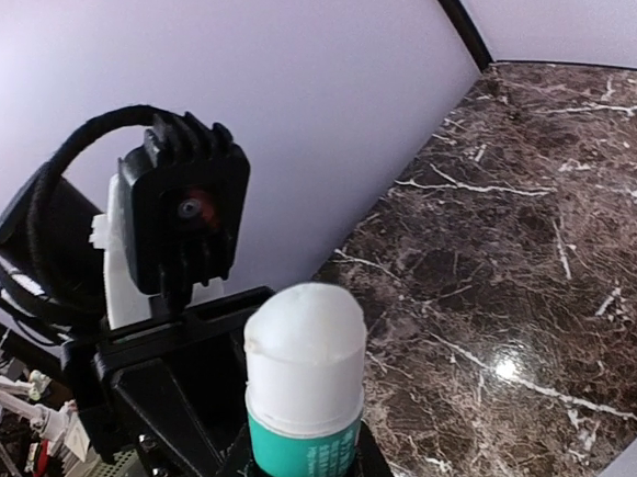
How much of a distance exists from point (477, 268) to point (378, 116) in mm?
338

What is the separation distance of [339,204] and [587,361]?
47.4 centimetres

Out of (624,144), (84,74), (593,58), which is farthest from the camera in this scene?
(593,58)

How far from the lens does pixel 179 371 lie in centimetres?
12.6

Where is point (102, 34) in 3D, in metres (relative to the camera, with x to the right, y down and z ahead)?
(-0.301, -0.291, 0.416)

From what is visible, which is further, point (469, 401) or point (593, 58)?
point (593, 58)

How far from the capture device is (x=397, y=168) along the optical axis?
0.694 meters

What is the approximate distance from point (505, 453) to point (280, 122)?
537 mm

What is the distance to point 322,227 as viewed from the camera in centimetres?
66.5

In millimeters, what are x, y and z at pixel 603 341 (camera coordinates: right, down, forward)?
(276, 97, 282)

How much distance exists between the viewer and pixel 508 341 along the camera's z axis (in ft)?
1.166

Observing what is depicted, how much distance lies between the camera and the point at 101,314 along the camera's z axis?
150mm

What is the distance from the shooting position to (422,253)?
513 mm

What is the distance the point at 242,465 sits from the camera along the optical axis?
0.227 ft

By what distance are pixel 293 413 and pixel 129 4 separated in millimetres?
575

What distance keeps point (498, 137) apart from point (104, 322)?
584mm

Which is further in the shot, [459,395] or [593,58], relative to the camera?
[593,58]

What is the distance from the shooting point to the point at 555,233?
1.268 feet

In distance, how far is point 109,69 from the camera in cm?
43.9

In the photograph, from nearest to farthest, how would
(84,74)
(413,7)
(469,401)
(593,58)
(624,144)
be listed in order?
(469,401)
(624,144)
(84,74)
(593,58)
(413,7)

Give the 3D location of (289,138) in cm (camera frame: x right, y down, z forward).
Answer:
(-4.5, -16.0, 59.0)

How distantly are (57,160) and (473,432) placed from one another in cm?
39.1
